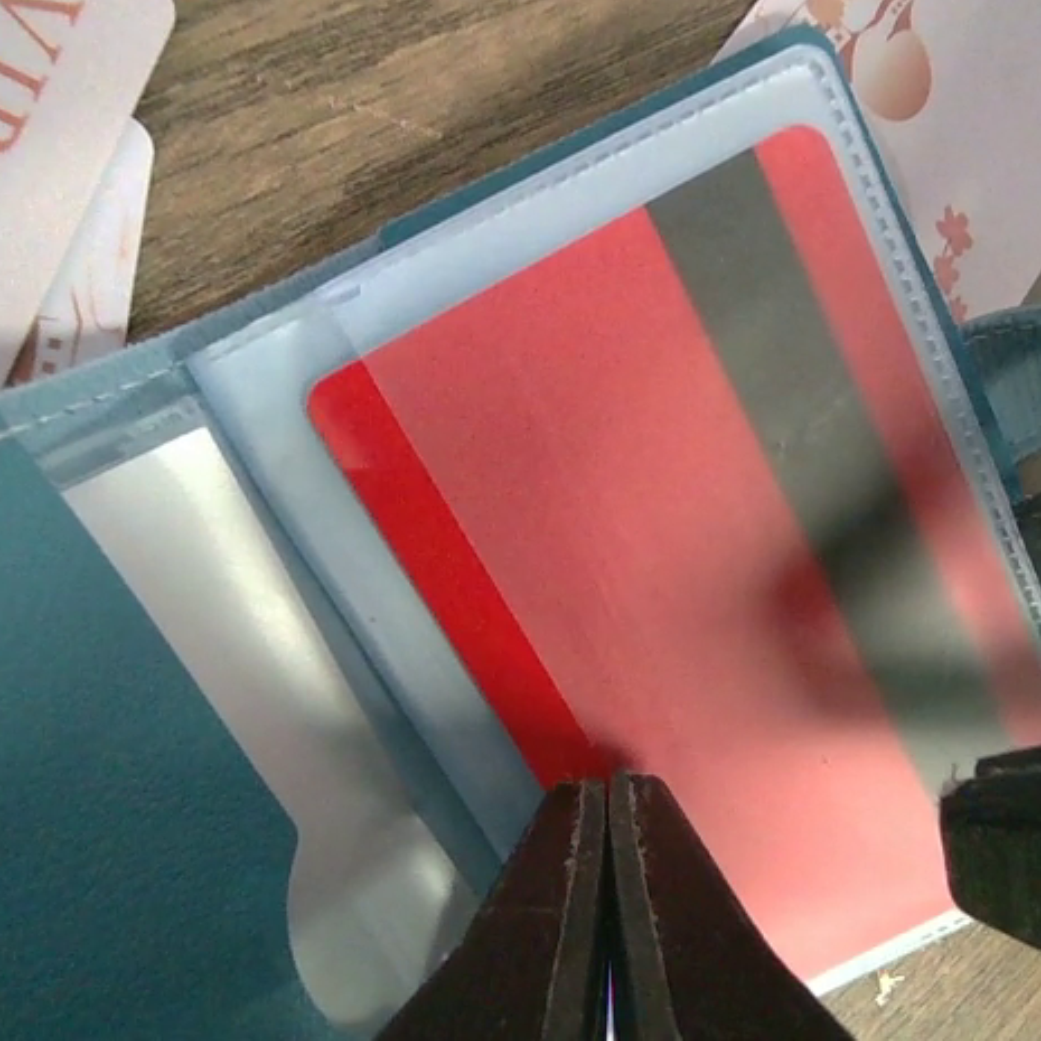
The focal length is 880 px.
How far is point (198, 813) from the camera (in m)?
0.08
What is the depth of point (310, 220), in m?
0.09
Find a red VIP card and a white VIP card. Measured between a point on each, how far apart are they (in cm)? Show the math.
Red VIP card: pixel (661, 475), depth ~ 8.7 cm
White VIP card: pixel (83, 314), depth ~ 8.0 cm
Gap in the image plane ~ 5.5 cm
Depth gap = 8.7 - 8.0 = 0.7 cm
Total distance = sqrt(gap in the image plane**2 + depth gap**2) = sqrt(5.5**2 + 0.7**2) = 5.5 cm
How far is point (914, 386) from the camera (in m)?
0.09
